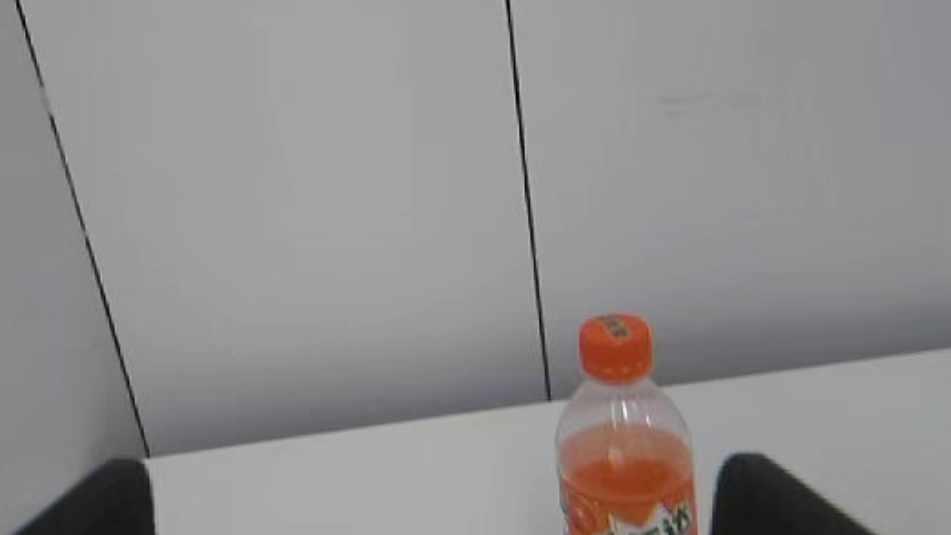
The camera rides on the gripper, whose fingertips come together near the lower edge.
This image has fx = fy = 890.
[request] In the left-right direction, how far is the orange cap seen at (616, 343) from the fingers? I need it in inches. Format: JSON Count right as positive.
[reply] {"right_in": 3.2}
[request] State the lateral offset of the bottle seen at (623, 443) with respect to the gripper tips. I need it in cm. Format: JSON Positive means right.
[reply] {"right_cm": 8.5}
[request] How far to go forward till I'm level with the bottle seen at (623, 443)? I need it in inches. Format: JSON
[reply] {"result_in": 9.0}
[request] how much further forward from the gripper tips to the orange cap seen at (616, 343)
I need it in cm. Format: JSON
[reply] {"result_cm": 23.7}
